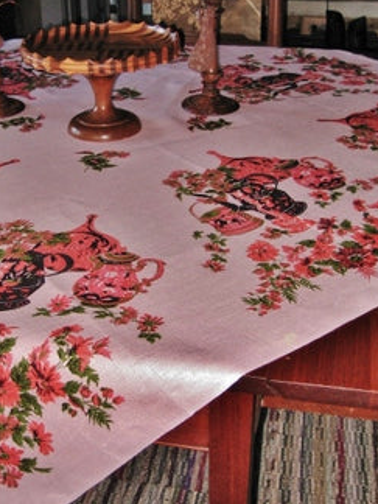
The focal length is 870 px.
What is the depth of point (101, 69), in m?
1.509
